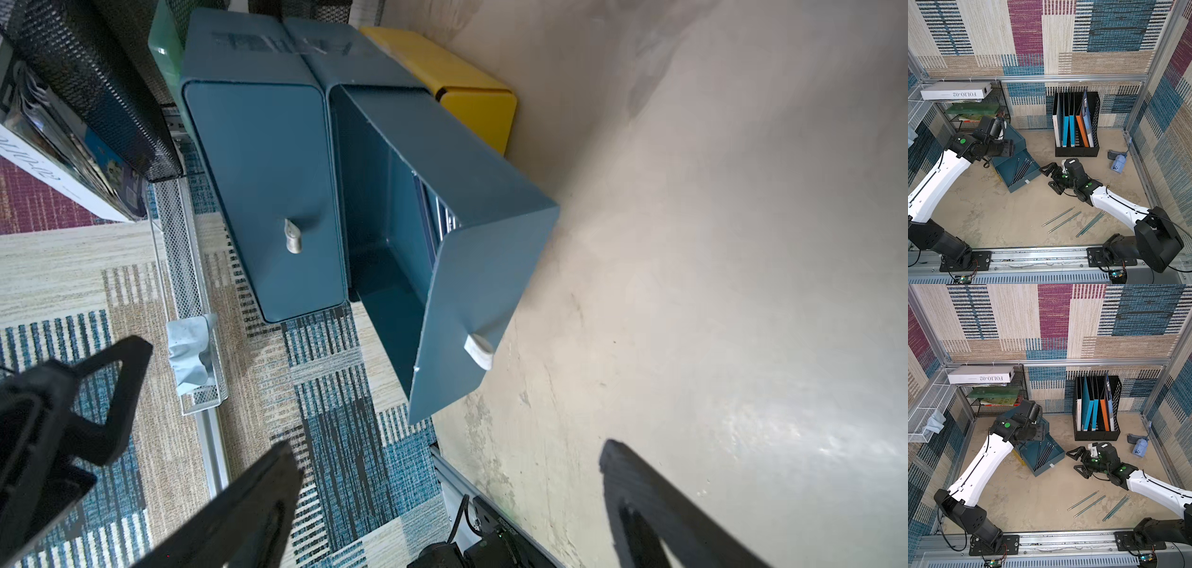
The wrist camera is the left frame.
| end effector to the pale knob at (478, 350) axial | 9 centimetres |
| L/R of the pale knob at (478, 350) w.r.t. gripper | right |
